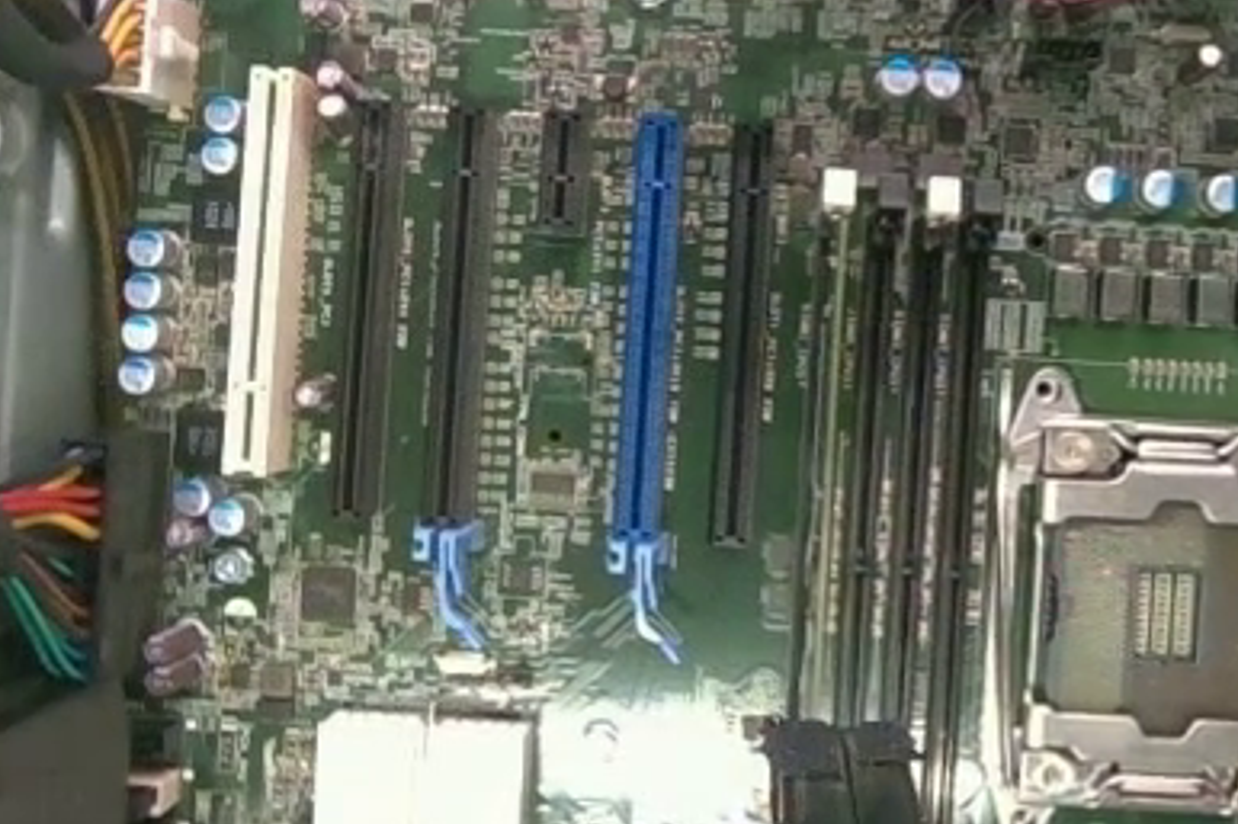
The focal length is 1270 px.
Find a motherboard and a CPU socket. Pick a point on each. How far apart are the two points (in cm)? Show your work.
Motherboard: pixel (684, 341), depth ≈ 27.6 cm
CPU socket: pixel (1169, 655), depth ≈ 27.3 cm
Offset across the image ≈ 12.5 cm
Depth offset = 27.6 − 27.3 = 0.3 cm
Total distance = √(offset across the image² + depth offset²) = √(12.5² + 0.3²) = 12.5 cm
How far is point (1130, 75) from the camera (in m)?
0.278
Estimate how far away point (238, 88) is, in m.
0.277
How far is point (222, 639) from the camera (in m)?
0.275
